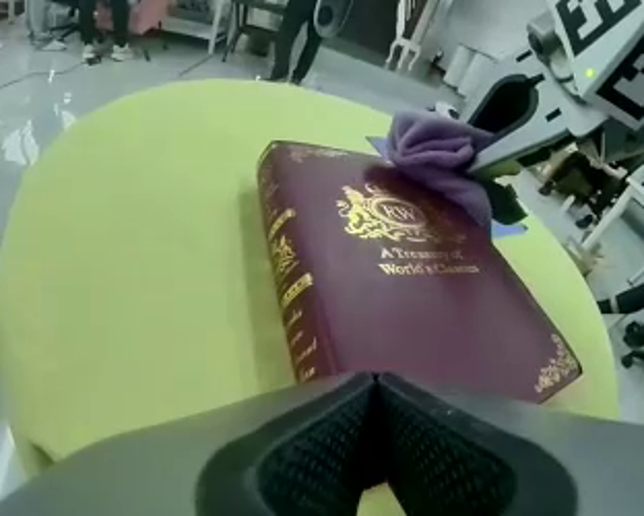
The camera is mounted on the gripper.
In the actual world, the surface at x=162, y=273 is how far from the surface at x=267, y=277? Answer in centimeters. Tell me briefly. Just about 6.2cm.
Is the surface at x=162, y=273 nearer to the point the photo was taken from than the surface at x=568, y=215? yes
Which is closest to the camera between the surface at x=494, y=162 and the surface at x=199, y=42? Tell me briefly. The surface at x=494, y=162 is the nearer one.
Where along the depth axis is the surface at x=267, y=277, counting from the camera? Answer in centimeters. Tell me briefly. Its depth is about 19.5cm.
